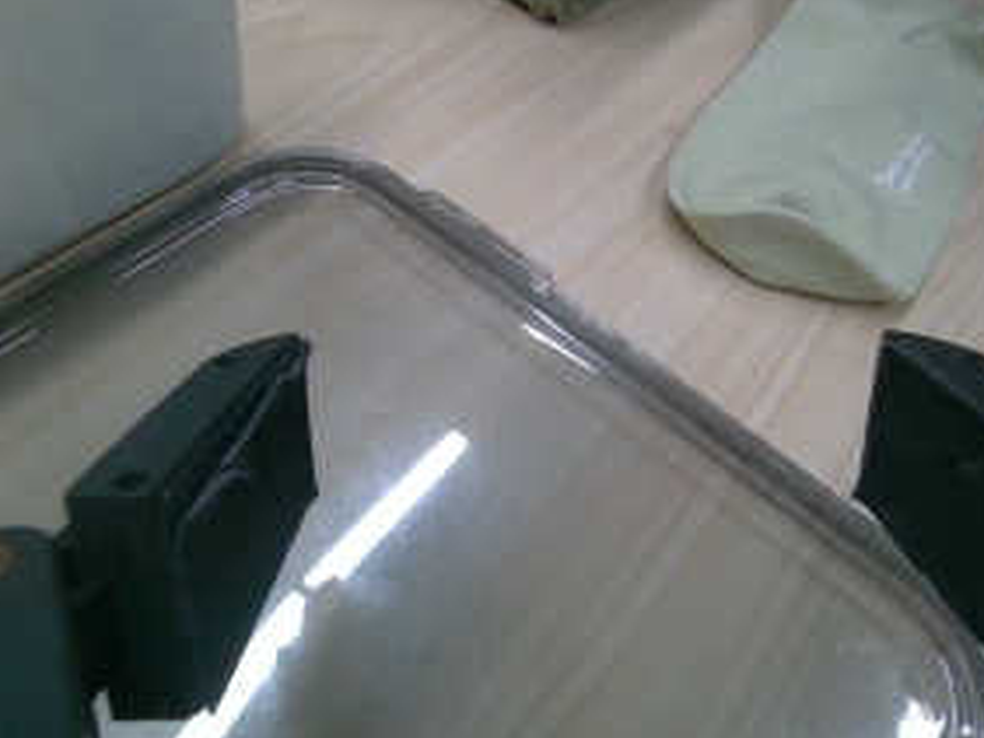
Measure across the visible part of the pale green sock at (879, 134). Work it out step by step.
True size: about 7.5 cm
Endpoints: (753, 58), (960, 183)
Size in pixels = sqrt((960 - 753)^2 + (183 - 58)^2) = 242 px
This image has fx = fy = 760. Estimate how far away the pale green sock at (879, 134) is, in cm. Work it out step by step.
Distance = focal length * true size / size in pixels = 760 * 7.5 / 242 = 23.6 cm
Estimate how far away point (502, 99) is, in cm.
22.0
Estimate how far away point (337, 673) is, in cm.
12.7
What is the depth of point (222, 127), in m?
0.18
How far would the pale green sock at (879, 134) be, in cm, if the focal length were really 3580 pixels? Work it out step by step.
Distance = focal length * true size / size in pixels = 3580 * 7.5 / 242 = 111.0 cm
